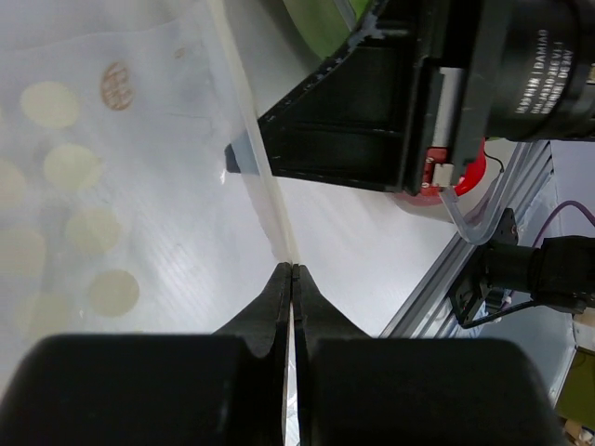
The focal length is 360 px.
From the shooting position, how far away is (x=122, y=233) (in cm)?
21.6

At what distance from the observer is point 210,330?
0.845ft

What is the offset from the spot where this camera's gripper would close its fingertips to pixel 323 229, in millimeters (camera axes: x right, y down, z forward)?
(23, -17, 170)

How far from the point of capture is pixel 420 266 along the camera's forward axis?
423 mm

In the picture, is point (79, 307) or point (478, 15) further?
point (79, 307)

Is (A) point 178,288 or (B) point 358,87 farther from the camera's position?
(A) point 178,288

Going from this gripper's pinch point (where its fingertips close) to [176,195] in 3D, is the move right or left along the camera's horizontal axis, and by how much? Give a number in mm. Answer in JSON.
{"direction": "left", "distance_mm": 78}

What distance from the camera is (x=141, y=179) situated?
221 millimetres

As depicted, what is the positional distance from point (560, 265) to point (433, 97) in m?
0.41

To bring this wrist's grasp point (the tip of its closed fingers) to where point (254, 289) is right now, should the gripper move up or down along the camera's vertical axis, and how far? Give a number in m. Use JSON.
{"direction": "down", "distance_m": 0.029}

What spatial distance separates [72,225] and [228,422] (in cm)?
20.7

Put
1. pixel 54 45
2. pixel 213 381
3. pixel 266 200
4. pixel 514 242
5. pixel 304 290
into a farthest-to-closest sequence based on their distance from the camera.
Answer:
1. pixel 514 242
2. pixel 266 200
3. pixel 54 45
4. pixel 304 290
5. pixel 213 381

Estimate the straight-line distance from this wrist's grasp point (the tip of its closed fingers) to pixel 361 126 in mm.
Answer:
68

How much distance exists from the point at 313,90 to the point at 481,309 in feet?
1.56

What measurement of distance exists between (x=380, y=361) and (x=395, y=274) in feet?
1.23

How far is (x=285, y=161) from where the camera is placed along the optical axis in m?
0.17

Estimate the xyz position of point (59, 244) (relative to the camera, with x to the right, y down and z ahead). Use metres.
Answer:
(-0.131, 0.010, 0.197)

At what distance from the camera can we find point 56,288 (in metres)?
0.20

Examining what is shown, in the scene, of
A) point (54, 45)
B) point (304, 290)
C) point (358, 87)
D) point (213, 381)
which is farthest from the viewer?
point (54, 45)

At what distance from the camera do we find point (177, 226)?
0.776 feet

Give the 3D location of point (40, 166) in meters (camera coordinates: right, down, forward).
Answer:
(-0.136, -0.031, 0.188)

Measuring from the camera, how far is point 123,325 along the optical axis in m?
0.22

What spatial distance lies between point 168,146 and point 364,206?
0.19m

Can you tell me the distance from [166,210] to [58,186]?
60 mm

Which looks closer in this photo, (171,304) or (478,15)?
(478,15)

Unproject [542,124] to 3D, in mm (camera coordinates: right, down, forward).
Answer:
(100, -42, 147)

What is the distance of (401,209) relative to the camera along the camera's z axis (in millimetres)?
389
